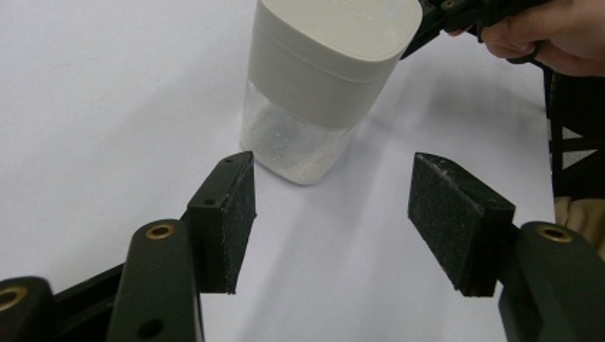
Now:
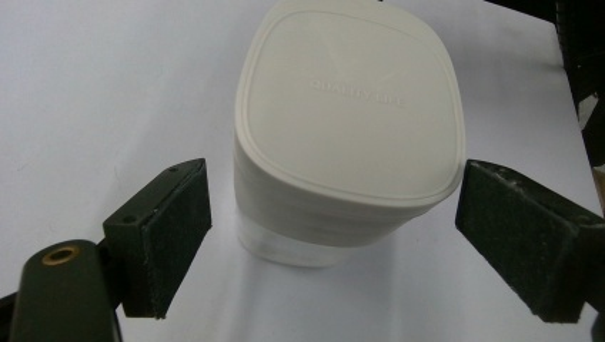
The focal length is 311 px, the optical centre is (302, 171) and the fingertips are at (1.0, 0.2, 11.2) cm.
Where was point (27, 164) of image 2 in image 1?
[97, 57]
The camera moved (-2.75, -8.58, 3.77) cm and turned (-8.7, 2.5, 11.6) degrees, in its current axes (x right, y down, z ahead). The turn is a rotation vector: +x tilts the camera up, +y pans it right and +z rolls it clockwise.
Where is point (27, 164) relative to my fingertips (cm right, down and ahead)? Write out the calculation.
Match in image 1: (97, 57)
Lens distortion: small
Corrected for the turn = (97, 57) rotated by (8.7, -2.5, -11.6) degrees = (38, 46)
Disparity in y = 46 - 164 = -118 px
Pixels from centre = 46 - 171 = -125 px
Depth = (focal length * move down - pixels from centre * move ahead) / disparity = (311 * (-8.58) - (-125) * 3.77) / (-118) = (-2668.38 - (-471.25)) / (-118) = -2197.13 / (-118) = 18.6 cm
Right of the camera: about -16.6 cm
Down from the camera: about -0.4 cm
From the fingertips = (right, down, depth) - fingertips = (-16.6, -0.4, 18.6) - (1.0, 0.2, 11.2) = (-17.6, -0.6, 7.4) cm
Between the fingers? no
